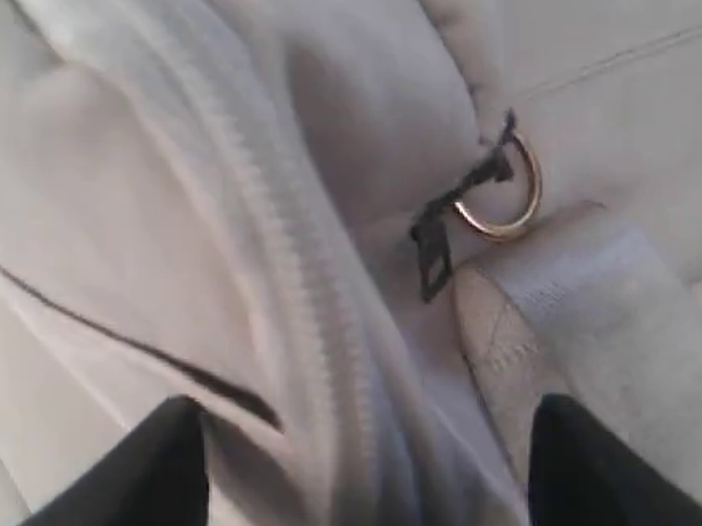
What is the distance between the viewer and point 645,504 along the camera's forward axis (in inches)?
3.36

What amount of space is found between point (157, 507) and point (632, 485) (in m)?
0.054

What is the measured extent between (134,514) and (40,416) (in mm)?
134

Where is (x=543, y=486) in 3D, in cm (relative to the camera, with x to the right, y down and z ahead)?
(2.6, 3.1, 10.8)

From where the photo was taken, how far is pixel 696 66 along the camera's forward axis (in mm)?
243

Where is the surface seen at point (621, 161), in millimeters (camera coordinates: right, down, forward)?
(80, -30, 231)

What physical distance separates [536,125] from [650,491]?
154 mm

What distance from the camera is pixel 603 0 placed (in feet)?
0.782

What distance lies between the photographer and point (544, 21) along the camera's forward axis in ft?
0.761

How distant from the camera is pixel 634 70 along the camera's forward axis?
0.778ft

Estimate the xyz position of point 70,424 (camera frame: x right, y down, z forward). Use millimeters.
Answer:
(-72, 42, 205)

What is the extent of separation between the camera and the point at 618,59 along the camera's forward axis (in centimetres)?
23.6

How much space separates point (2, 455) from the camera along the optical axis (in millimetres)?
207

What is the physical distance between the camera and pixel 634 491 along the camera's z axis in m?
0.088

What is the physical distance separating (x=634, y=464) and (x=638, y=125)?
0.538ft

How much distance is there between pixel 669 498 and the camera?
0.087m
